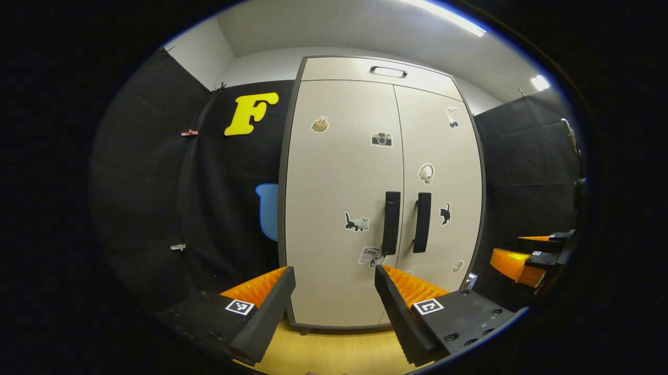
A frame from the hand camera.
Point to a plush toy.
No plush toy in view, so I can't say.

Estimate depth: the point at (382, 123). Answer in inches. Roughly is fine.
14 inches

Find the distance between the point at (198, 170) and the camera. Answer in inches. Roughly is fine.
27 inches

